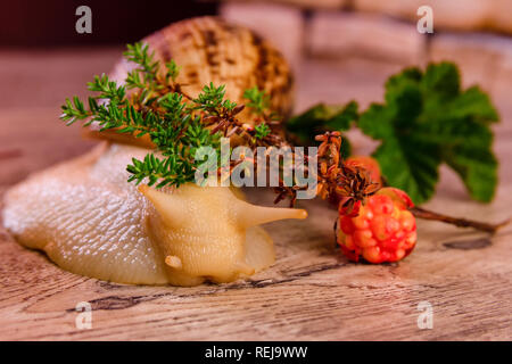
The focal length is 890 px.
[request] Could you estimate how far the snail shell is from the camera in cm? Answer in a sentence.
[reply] The camera sees the snail shell at a depth of 25.1 centimeters.
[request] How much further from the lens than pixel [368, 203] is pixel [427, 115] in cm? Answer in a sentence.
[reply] Relative to pixel [368, 203], pixel [427, 115] is further back by 4.1 centimeters.
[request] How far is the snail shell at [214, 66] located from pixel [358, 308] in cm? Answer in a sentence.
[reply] The vector from the snail shell at [214, 66] to pixel [358, 308] has a length of 8.3 centimeters.
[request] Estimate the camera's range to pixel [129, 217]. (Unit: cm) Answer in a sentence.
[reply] The camera sees pixel [129, 217] at a depth of 22.8 centimeters.
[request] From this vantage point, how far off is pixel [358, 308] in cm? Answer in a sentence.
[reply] The camera sees pixel [358, 308] at a depth of 21.1 centimeters.
